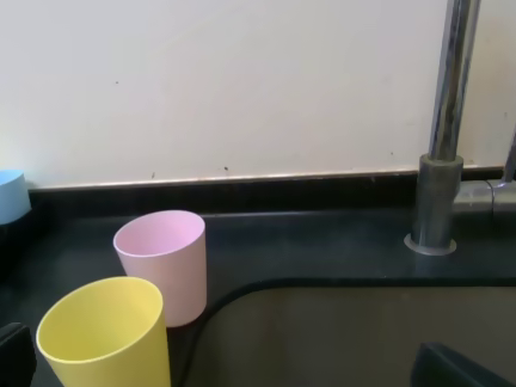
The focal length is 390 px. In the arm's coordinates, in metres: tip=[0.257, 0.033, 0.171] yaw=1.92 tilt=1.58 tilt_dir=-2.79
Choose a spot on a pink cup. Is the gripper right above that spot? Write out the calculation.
Pink cup: at (161, 265)
Where the gripper would land: below the picture
Offset right in the picture ≈ -0.064 m
Offset up in the picture ≈ 0.175 m
Picture right, in the arm's axes = (cos(yaw), sin(yaw)) = (cos(1.92), sin(1.92)) = (-0.342, 0.940)
Picture up, in the arm's axes = (-sin(yaw), cos(yaw)) = (-0.940, -0.342)
Move = offset right · picture right + offset up · picture up = -0.064 · (-0.342, 0.940) + 0.175 · (-0.940, -0.342) = (-0.143, -0.120) m
Goal = tip + move = (0.257, 0.033) + (-0.143, -0.120) = (0.114, -0.087) m
Length of the move = √((-0.143)² + (-0.120)²) = 0.187 m
Lined up (within 0.02 m)? 0.187 ≥ 0.02, so no
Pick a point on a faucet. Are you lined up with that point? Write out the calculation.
Faucet: at (444, 129)
Where the gripper would land: below the picture
Offset right in the picture ≈ 0.190 m
Offset up in the picture ≈ 0.283 m
Picture right, in the arm's axes = (cos(yaw), sin(yaw)) = (cos(1.92), sin(1.92)) = (-0.342, 0.940)
Picture up, in the arm's axes = (-sin(yaw), cos(yaw)) = (-0.940, -0.342)
Move = offset right · picture right + offset up · picture up = 0.190 · (-0.342, 0.940) + 0.283 · (-0.940, -0.342) = (-0.331, 0.082) m
Goal = tip + move = (0.257, 0.033) + (-0.331, 0.082) = (-0.074, 0.115) m
Length of the move = √((-0.331)² + 0.082²) = 0.341 m
Lined up (within 0.02 m)? 0.341 ≥ 0.02, so no
